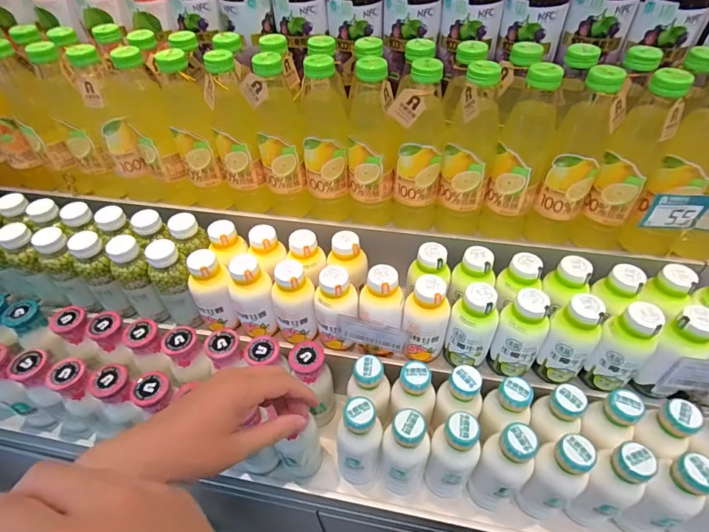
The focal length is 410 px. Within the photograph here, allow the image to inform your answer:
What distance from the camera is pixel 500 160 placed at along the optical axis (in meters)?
0.55

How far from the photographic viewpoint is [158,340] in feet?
2.00

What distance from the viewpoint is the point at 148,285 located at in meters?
0.63

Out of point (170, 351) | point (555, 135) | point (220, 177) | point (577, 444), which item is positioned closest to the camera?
point (577, 444)

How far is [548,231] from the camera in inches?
24.75

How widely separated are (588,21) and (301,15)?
0.39m

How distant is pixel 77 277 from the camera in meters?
0.64

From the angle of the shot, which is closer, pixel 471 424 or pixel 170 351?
pixel 471 424

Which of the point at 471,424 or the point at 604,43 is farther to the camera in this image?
the point at 604,43

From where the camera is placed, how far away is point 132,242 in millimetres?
601

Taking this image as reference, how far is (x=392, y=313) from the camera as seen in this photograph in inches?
22.51

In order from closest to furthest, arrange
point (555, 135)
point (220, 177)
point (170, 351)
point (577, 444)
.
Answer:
point (577, 444)
point (555, 135)
point (170, 351)
point (220, 177)

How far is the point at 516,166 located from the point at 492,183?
0.04 meters

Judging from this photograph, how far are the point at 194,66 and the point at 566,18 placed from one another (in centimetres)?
52.4

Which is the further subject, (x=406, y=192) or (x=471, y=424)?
(x=406, y=192)

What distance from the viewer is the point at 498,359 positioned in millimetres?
577

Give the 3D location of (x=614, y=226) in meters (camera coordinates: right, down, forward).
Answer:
(0.369, -0.056, 0.589)

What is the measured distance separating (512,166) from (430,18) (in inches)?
9.71

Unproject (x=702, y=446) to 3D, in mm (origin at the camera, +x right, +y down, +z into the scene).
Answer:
(441, 228, 524)

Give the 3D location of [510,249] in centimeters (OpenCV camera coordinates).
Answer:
(23.2, -2.5, 61.6)

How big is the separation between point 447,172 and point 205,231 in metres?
0.37

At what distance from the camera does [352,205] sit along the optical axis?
2.184 ft

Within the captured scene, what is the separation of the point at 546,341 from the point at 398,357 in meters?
0.21
